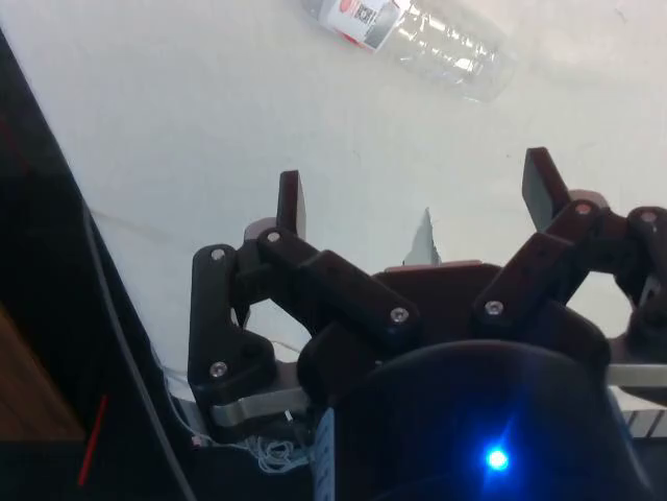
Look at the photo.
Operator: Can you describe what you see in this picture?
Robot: A black two-fingered gripper with a glowing blue light is open over a white surface, with a clear plastic bottle lying beyond it and a dark area with cables to the left.
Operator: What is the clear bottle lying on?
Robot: It is lying on a white tabletop.
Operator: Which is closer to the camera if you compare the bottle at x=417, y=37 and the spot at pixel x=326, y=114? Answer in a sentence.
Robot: I'd say the bottle at x=417, y=37.
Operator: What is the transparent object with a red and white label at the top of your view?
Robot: It is a clear plastic bottle.
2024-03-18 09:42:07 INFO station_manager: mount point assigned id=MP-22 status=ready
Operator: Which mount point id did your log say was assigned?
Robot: MP-22
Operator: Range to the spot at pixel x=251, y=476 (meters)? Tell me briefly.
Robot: Roughly 1.106 metres.
